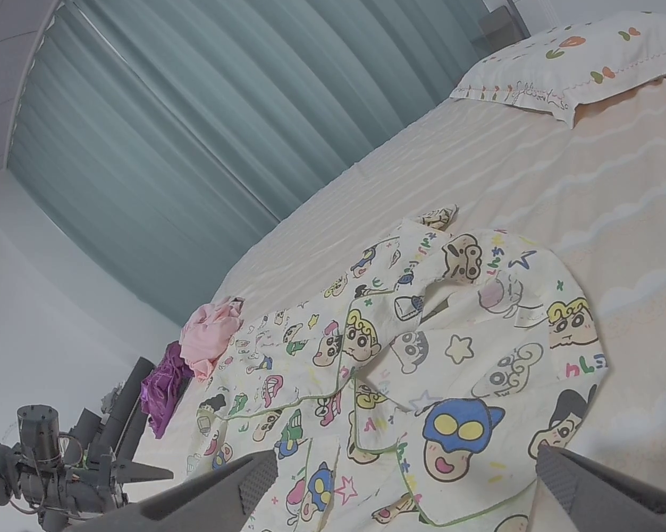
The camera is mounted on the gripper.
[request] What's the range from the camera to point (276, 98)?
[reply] 1424 millimeters
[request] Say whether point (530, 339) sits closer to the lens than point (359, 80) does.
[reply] Yes
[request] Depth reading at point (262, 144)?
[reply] 1573 millimeters
